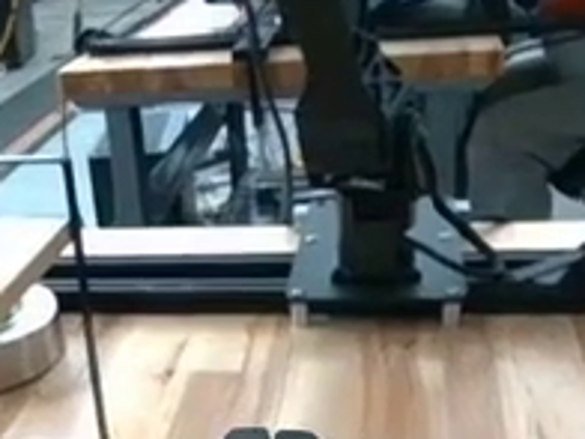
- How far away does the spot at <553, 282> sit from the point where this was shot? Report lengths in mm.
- 703 millimetres.
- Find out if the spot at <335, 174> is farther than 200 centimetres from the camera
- No.
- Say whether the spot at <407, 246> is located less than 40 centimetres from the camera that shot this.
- No.
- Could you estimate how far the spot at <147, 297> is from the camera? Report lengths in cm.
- The spot at <147, 297> sits about 74.9 centimetres away.
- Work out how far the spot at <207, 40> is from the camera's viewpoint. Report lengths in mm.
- Close to 1919 millimetres.
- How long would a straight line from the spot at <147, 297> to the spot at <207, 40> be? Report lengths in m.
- 1.240 metres
